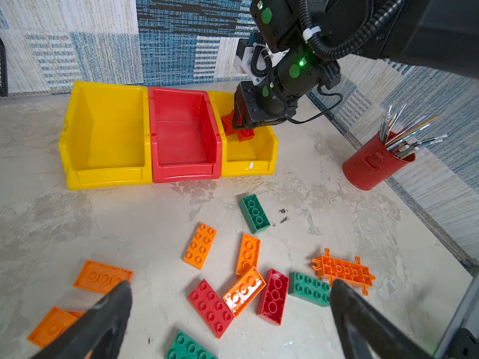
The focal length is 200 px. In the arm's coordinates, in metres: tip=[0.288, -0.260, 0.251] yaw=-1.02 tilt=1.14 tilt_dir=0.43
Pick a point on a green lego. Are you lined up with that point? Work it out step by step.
Green lego: at (184, 343)
Where the gripper would land if lowered vertically: (184, 323)
Gap right in the image ≈ 0.002 m
Gap up in the image ≈ -0.020 m
Image right, in the arm's axes = (cos(yaw), sin(yaw)) = (cos(-1.02), sin(-1.02)) = (0.523, -0.852)
Image up, in the arm's axes = (-sin(yaw), cos(yaw)) = (0.852, 0.523)
Move = gap right × image right + gap up × image up = 0.002 × (0.523, -0.852) + (-0.020) × (0.852, 0.523) = (-0.016, -0.012) m
Target = tip + move = (0.288, -0.260) + (-0.016, -0.012) = (0.272, -0.272) m
Length of the move = √((-0.016)² + (-0.012)²) = 0.02000 m
Lined up (within 0.02 m)? 0.02000 ≥ 0.02, so no
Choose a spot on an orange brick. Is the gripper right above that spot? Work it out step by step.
Orange brick: at (204, 236)
Where the gripper would land if lowered vertically: (184, 323)
Gap right in the image ≈ 0.017 m
Gap up in the image ≈ 0.112 m
Image right, in the arm's axes = (cos(yaw), sin(yaw)) = (cos(-1.02), sin(-1.02)) = (0.523, -0.852)
Image up, in the arm's axes = (-sin(yaw), cos(yaw)) = (0.852, 0.523)
Move = gap right × image right + gap up × image up = 0.017 × (0.523, -0.852) + 0.112 × (0.852, 0.523) = (0.104, 0.044) m
Target = tip + move = (0.288, -0.260) + (0.104, 0.044) = (0.392, -0.216) m
Length of the move = √(0.104² + 0.044²) = 0.113 m
Lined up (within 0.02 m)? 0.113 ≥ 0.02, so no
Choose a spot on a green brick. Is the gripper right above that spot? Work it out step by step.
Green brick: at (308, 288)
Where the gripper would land if lowered vertically: (184, 323)
Gap right in the image ≈ 0.188 m
Gap up in the image ≈ 0.043 m
Image right, in the arm's axes = (cos(yaw), sin(yaw)) = (cos(-1.02), sin(-1.02)) = (0.523, -0.852)
Image up, in the arm's axes = (-sin(yaw), cos(yaw)) = (0.852, 0.523)
Move = gap right × image right + gap up × image up = 0.188 × (0.523, -0.852) + 0.043 × (0.852, 0.523) = (0.135, -0.138) m
Target = tip + move = (0.288, -0.260) + (0.135, -0.138) = (0.423, -0.398) m
Length of the move = √(0.135² + (-0.138)²) = 0.193 m
Lined up (within 0.02 m)? 0.193 ≥ 0.02, so no
